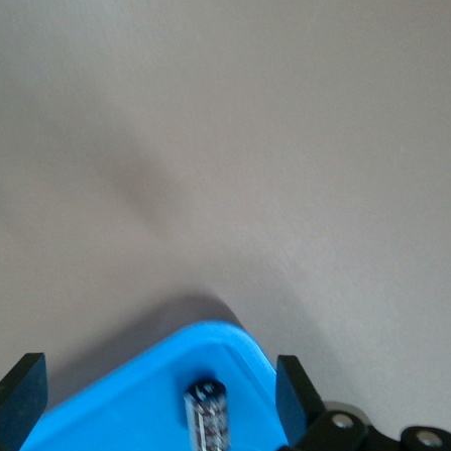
[INFO] the capacitor at x=208, y=419 depth: 26.4 centimeters
[INFO] claw alignment to the capacitor at x=208, y=419: right: 2.5 centimeters, down: 7.6 centimeters
